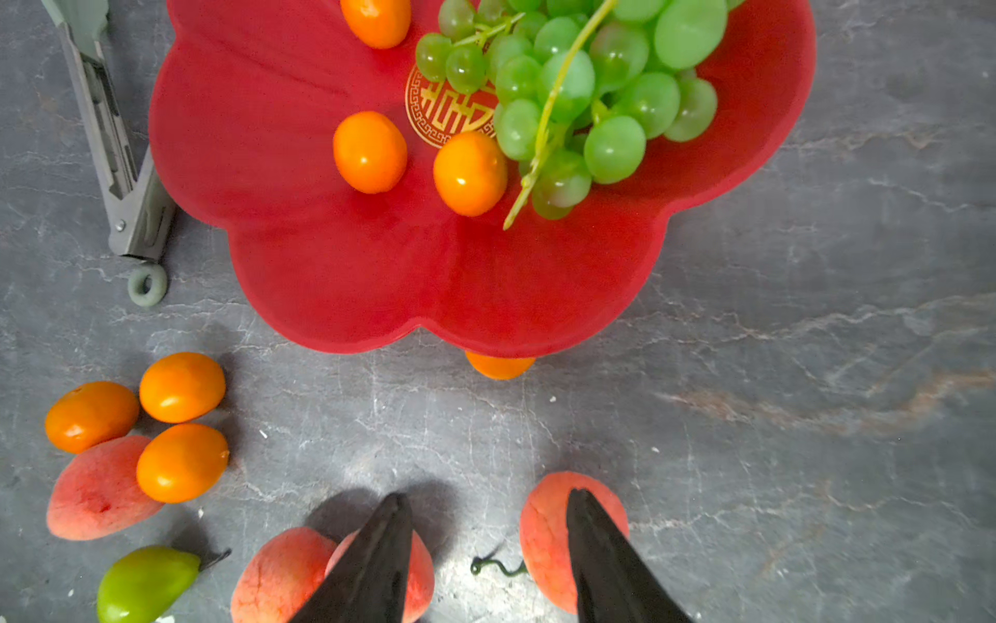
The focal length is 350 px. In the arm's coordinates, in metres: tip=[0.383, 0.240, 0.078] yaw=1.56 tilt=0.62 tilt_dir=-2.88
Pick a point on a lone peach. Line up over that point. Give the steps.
Lone peach: pixel (543, 539)
Where the gripper would land: (512, 446)
Offset right in the picture ≈ 0.015 m
Offset up in the picture ≈ -0.020 m
Picture right, in the arm's axes = (cos(yaw), sin(yaw)) = (cos(1.56), sin(1.56)) = (0.011, 1.000)
Picture up, in the arm's axes = (-sin(yaw), cos(yaw)) = (-1.000, 0.011)
Move = offset right * picture right + offset up * picture up = 0.015 * (0.011, 1.000) + (-0.020) * (-1.000, 0.011) = (0.020, 0.015) m
New position = tip + move = (0.383, 0.240) + (0.020, 0.015) = (0.403, 0.255) m
Distance to move = sqrt(0.020^2 + 0.015^2) = 0.025 m
Lined up before moving (within 0.02 m)? 0.025 >= 0.02, so no
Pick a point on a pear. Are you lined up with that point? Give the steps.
Pear: pixel (146, 583)
Where the gripper would land: (512, 446)
Offset right in the picture ≈ -0.168 m
Offset up in the picture ≈ -0.059 m
Picture right, in the arm's axes = (cos(yaw), sin(yaw)) = (cos(1.56), sin(1.56)) = (0.011, 1.000)
Picture up, in the arm's axes = (-sin(yaw), cos(yaw)) = (-1.000, 0.011)
Move = offset right * picture right + offset up * picture up = -0.168 * (0.011, 1.000) + (-0.059) * (-1.000, 0.011) = (0.057, -0.169) m
New position = tip + move = (0.383, 0.240) + (0.057, -0.169) = (0.440, 0.071) m
Distance to move = sqrt(0.057^2 + (-0.169)^2) = 0.178 m
Lined up (within 0.02 m)? 0.178 >= 0.02, so no
